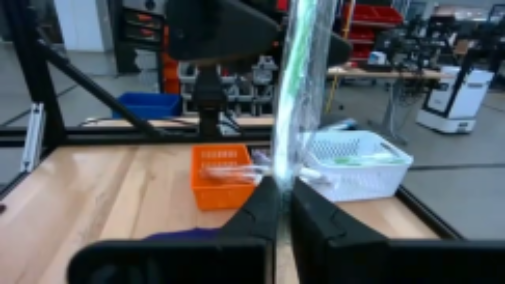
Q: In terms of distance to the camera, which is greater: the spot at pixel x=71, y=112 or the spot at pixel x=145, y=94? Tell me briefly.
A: The spot at pixel x=71, y=112 is deeper.
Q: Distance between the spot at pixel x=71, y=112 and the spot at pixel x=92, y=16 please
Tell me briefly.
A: approx 260 centimeters
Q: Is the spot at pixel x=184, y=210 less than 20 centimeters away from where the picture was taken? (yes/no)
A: no
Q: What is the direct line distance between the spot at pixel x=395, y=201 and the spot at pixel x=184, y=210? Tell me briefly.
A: About 40 centimeters.
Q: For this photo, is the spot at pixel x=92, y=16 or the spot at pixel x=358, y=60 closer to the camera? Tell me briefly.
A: The spot at pixel x=358, y=60 is closest.
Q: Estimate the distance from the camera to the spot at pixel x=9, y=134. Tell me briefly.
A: Depth: 60 centimeters.
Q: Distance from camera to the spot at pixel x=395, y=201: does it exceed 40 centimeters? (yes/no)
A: yes
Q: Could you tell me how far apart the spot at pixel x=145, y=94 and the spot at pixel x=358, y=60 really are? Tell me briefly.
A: About 214 centimeters apart.
